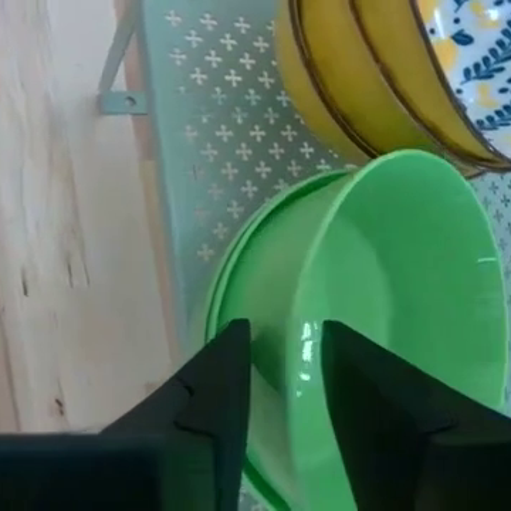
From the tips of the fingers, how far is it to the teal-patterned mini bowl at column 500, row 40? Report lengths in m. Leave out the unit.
0.164

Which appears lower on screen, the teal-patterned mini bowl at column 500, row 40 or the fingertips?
the fingertips

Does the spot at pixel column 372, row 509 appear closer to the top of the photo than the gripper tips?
no

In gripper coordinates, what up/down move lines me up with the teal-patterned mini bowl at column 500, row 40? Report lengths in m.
up 0.074

